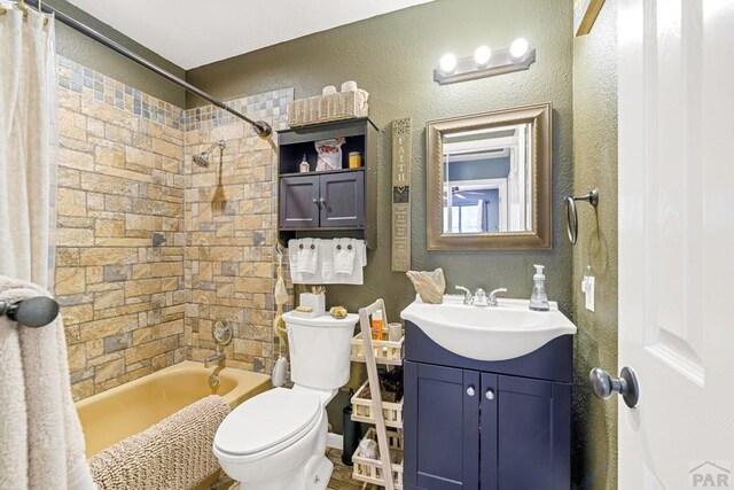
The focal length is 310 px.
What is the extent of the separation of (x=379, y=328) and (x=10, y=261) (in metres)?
1.40

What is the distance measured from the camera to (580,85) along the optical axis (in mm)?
1416

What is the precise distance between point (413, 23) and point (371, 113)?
0.56 meters

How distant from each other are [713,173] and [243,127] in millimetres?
2459

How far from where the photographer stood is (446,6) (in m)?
1.79

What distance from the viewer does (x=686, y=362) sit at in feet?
1.49

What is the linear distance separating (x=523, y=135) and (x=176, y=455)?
2277 mm

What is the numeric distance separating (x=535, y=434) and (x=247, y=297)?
1883mm

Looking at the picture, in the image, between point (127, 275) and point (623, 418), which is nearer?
point (623, 418)

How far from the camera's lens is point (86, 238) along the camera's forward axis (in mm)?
1888

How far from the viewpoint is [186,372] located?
7.53ft

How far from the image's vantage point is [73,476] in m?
0.61

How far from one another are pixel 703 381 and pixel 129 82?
2977 millimetres

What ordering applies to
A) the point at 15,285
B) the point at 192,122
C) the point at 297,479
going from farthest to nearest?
the point at 192,122 > the point at 297,479 > the point at 15,285

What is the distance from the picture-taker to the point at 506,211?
166 cm

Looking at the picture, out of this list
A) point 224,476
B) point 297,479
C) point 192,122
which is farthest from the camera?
point 192,122

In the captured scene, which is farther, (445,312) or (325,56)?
(325,56)

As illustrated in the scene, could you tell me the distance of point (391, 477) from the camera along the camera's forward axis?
4.99 ft

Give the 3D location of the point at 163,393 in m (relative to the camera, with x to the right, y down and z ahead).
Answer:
(-1.44, 1.05, 2.22)

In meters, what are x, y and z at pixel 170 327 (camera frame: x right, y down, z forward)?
(-1.49, 0.63, 2.37)

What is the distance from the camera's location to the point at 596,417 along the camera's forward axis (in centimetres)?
123

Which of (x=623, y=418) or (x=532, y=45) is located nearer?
(x=623, y=418)

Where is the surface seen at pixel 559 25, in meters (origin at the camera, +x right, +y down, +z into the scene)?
(0.96, -1.10, 1.57)
